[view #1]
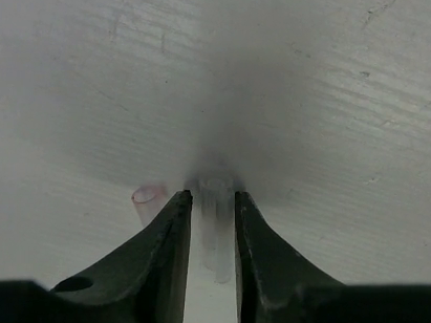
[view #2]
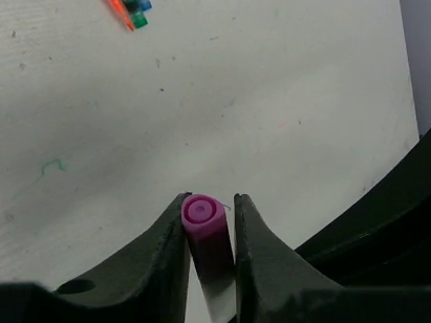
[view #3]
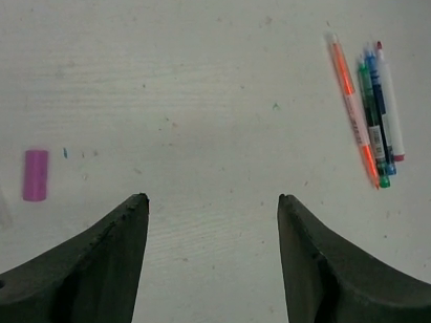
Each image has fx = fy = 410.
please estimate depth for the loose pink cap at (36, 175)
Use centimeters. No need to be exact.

25

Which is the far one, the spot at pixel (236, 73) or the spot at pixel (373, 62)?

spot at pixel (373, 62)

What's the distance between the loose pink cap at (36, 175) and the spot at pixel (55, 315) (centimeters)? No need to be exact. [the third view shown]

20

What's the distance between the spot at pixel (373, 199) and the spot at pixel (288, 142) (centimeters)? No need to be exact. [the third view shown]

11

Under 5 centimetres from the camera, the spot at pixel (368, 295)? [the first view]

yes

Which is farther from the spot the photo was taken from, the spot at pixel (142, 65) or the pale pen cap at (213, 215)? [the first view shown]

pale pen cap at (213, 215)

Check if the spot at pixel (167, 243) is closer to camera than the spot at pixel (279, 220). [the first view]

yes

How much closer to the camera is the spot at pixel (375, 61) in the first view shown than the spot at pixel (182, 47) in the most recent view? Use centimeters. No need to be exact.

17

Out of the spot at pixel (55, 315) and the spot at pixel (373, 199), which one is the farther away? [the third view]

spot at pixel (373, 199)

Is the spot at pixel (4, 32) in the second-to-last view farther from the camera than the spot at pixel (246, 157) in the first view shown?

yes

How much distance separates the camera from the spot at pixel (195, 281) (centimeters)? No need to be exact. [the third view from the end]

18

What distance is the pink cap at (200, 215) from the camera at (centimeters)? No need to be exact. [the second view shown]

12

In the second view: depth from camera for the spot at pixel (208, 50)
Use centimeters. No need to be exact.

34

